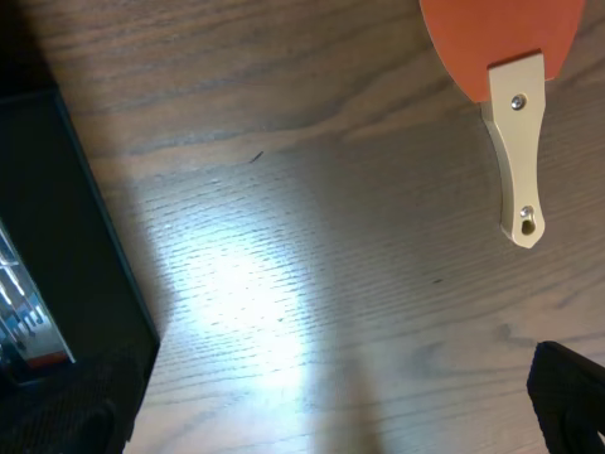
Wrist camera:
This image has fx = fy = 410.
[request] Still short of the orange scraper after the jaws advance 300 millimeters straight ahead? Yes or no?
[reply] No.
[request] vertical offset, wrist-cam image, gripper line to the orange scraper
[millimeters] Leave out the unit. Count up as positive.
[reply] 72
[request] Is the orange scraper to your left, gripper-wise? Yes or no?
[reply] No.
